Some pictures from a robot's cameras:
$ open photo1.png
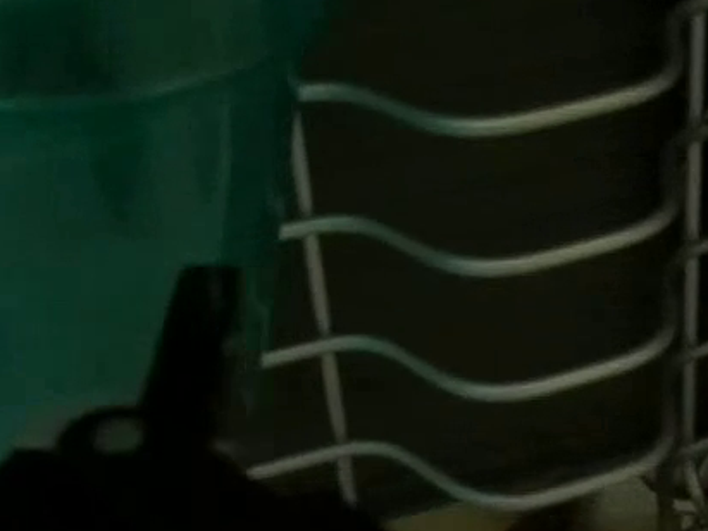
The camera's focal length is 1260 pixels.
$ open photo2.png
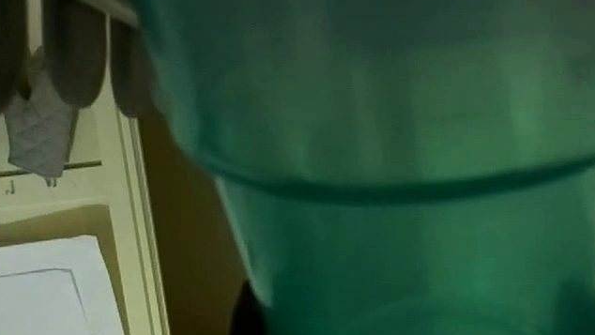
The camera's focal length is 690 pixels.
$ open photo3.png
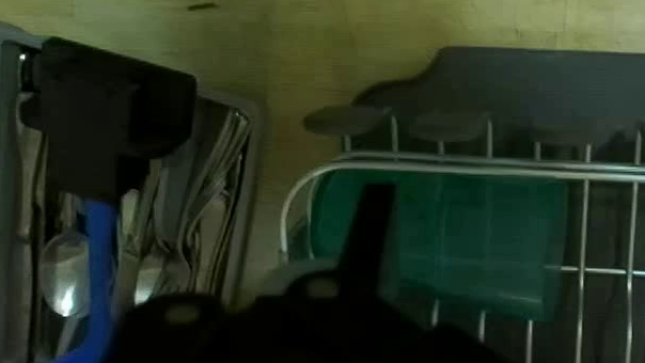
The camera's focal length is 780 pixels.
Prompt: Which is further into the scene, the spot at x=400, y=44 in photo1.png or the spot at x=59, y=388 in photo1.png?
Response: The spot at x=400, y=44 in photo1.png.

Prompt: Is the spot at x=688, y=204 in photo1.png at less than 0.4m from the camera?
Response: Yes.

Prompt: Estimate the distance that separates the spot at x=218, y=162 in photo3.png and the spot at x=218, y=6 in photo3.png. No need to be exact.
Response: 0.11m.

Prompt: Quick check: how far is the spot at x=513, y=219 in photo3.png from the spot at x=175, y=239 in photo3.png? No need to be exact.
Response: 0.27m.

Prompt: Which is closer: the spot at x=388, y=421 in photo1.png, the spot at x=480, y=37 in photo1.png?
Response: The spot at x=480, y=37 in photo1.png.

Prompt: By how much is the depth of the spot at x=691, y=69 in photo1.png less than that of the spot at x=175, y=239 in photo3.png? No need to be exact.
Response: 0.32m.

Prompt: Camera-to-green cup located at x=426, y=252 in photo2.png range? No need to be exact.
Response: 0.10m.

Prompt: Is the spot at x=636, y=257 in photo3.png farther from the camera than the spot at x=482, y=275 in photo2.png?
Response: Yes.

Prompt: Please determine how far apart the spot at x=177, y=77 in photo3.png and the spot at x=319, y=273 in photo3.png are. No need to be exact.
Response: 0.42m.

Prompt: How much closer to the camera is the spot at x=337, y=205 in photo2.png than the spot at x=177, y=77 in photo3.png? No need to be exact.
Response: 0.42m.

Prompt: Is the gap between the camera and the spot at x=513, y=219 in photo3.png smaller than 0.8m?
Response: Yes.

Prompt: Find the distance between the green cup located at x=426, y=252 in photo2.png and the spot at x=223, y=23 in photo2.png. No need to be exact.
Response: 0.04m.

